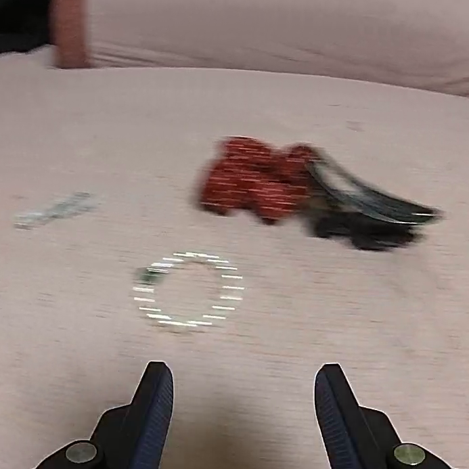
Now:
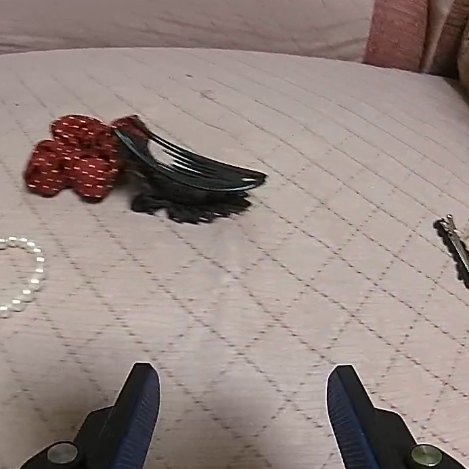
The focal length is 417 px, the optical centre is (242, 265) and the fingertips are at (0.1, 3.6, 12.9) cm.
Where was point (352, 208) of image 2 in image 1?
out of view
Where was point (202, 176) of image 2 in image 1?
[382, 208]
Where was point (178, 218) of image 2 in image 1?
[356, 246]
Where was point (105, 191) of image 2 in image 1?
[284, 215]
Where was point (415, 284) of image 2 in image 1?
out of view
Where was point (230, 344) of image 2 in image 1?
[419, 365]
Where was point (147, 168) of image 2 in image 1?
[328, 197]
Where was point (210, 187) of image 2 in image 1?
[387, 219]
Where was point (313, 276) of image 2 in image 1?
out of view
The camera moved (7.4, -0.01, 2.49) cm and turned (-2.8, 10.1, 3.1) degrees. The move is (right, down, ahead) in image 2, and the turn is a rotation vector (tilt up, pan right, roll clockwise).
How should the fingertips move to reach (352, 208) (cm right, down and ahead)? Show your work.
In image 1: out of view, so can't triangulate
Estimated depth ≈ 30.8 cm
Right of the camera ≈ 8.4 cm
Down from the camera ≈ -4.3 cm
Offset = (right, down, depth) - fingertips = (8.4, -4.3, 30.8) - (0.1, 3.6, 12.9) = (8.3, -7.9, 17.9) cm
Would closing now pinch that exact spot? no
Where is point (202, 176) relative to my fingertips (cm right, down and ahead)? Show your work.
In image 1: (382, 208)
Lens distortion: too large to triangulate
Estimated depth ≈ 27.3 cm
Right of the camera = (x - centre x) · depth / focal length = (202 - 242) · 27.3 / 417 = -2.6 cm
Down from the camera = (y - centre y) · depth / focal length = (176 - 265) · 27.3 / 417 = -5.8 cm
Offset = (right, down, depth) - fingertips = (-2.6, -5.8, 27.3) - (0.1, 3.6, 12.9) = (-2.7, -9.4, 14.4) cm
Would closing now pinch that exact spot? no
